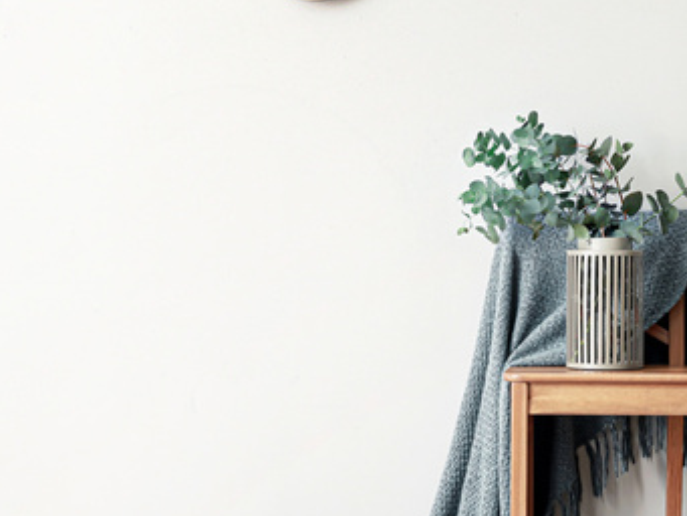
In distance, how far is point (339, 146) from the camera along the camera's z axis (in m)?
2.36

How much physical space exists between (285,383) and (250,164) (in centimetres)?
41

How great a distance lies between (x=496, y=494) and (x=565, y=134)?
661 mm

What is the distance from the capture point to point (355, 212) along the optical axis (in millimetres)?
2357

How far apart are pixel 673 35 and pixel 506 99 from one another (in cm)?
32

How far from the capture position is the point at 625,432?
2295 mm

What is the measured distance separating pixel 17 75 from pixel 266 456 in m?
0.83

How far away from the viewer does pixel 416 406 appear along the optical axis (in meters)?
2.35

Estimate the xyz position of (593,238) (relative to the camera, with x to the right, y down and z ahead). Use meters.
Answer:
(0.41, -0.03, 2.08)

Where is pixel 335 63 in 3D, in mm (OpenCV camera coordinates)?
(-14, -353, 2359)

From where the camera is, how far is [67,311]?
240 centimetres

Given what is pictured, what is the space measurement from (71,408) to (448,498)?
71 centimetres

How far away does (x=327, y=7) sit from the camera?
2.36 meters

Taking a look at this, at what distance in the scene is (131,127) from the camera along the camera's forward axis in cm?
239

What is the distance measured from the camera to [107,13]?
94.2 inches

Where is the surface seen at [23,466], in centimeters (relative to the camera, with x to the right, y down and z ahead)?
(-59, 39, 241)

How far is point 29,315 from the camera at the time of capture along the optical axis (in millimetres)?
2404

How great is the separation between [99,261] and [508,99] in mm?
802
